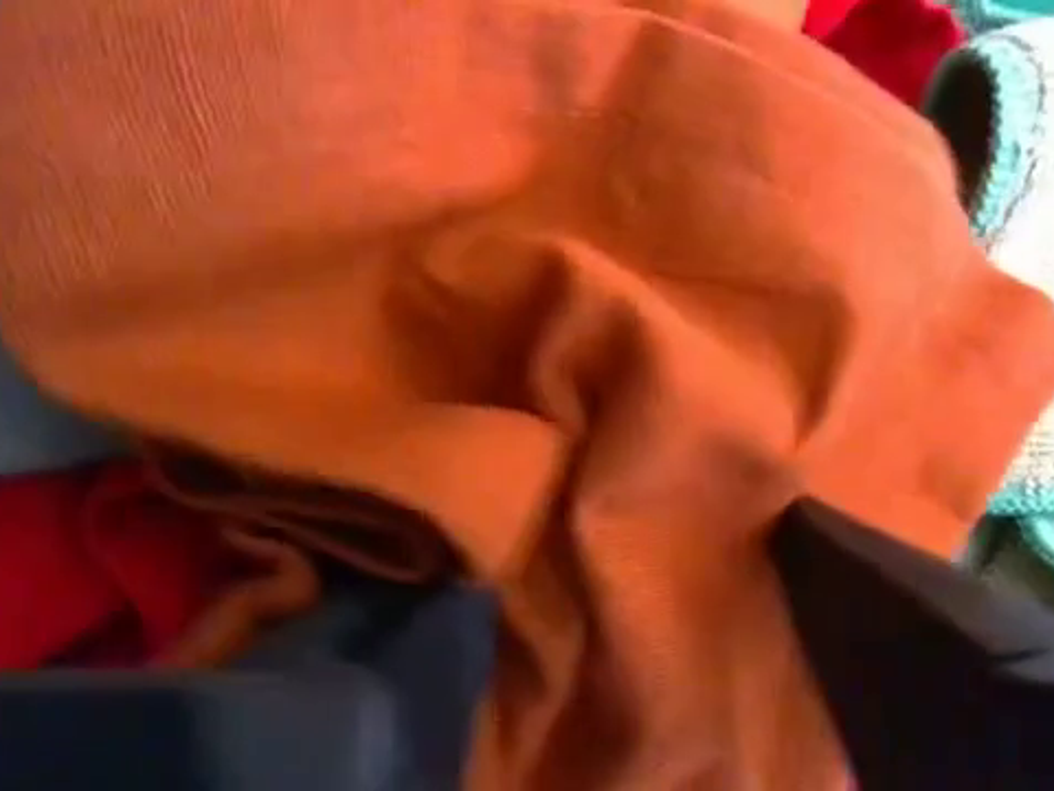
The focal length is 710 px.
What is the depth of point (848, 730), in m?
0.086
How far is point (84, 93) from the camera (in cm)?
7.6
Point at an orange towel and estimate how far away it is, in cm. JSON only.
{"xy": [587, 330], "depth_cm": 9.0}
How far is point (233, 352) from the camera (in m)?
0.086
